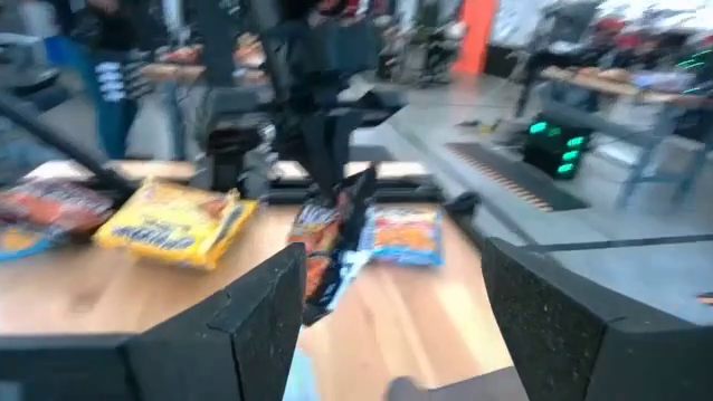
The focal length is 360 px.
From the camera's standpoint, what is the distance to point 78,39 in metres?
1.65

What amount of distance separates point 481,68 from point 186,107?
4.35m

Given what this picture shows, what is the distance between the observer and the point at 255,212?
0.57m

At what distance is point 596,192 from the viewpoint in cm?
295.3

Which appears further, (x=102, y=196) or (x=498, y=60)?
(x=498, y=60)

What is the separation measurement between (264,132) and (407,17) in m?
5.05

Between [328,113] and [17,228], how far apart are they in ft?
1.34

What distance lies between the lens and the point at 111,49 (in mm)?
1702

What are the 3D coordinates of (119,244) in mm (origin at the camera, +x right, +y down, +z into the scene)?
(-266, 49, 401)

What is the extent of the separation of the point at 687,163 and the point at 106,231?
409.2 cm

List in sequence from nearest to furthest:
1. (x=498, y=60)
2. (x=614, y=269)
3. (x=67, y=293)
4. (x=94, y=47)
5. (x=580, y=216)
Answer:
(x=67, y=293) → (x=94, y=47) → (x=614, y=269) → (x=580, y=216) → (x=498, y=60)

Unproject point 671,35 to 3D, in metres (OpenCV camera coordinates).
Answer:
(2.719, -1.429, 3.118)

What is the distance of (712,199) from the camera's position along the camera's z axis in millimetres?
3040

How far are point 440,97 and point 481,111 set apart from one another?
0.76m

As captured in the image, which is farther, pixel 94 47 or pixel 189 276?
pixel 94 47

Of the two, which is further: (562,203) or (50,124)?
(562,203)

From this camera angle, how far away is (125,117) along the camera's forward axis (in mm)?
1873

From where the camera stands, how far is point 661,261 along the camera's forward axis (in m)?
2.12

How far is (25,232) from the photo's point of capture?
1.397 ft

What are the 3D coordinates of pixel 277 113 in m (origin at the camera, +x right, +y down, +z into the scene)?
(-0.065, -0.072, 0.298)

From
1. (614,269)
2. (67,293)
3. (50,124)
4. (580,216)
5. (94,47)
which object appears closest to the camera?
(67,293)

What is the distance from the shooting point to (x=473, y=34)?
194.25 inches

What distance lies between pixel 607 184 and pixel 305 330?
354.1cm
